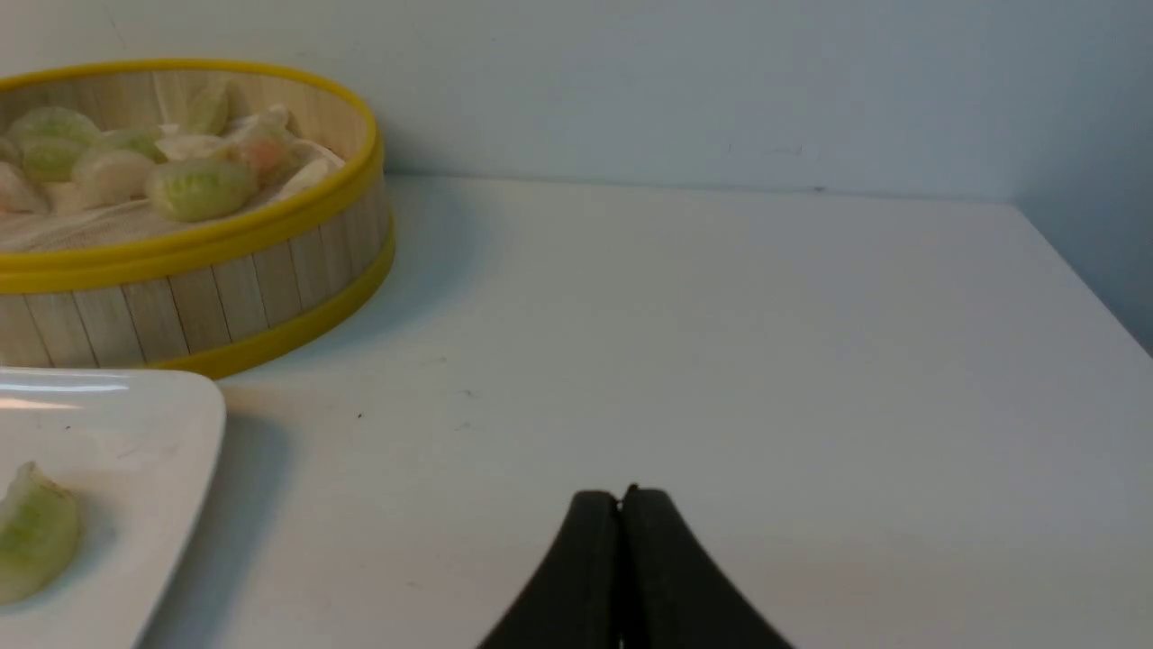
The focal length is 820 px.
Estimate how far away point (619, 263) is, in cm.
49.8
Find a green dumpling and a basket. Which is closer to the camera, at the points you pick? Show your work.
Green dumpling: pixel (32, 533), depth ≈ 27.9 cm
Basket: pixel (225, 288), depth ≈ 36.9 cm
Depths: 27.9 < 36.9
Answer: green dumpling
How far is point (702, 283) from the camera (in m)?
0.484
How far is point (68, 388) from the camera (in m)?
0.348
